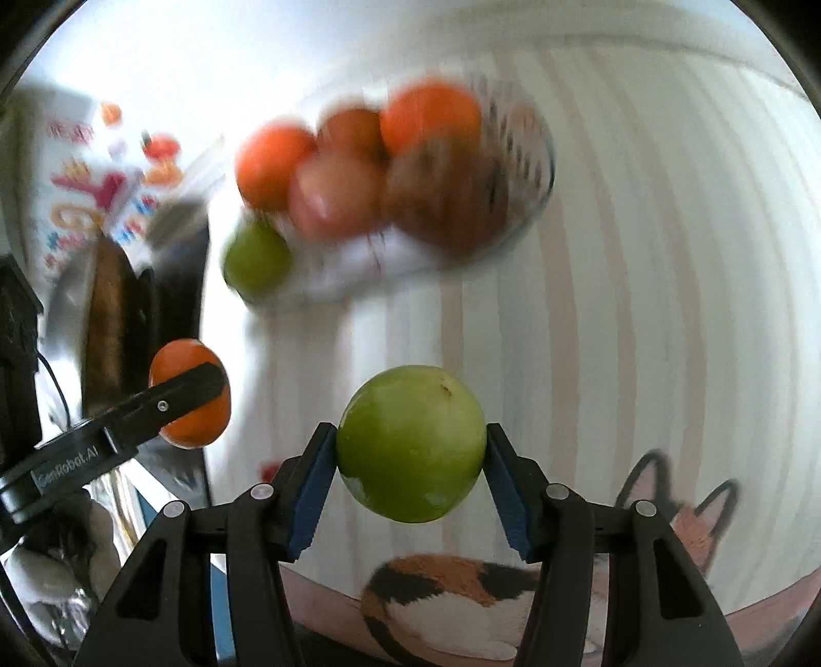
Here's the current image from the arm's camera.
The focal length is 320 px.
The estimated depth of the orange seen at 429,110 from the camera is 142 mm.
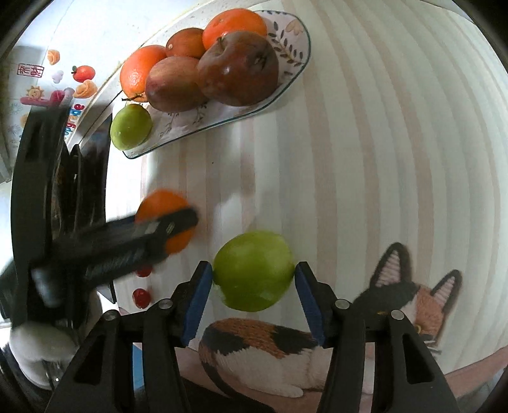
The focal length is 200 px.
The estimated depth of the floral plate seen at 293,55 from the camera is 126 mm.
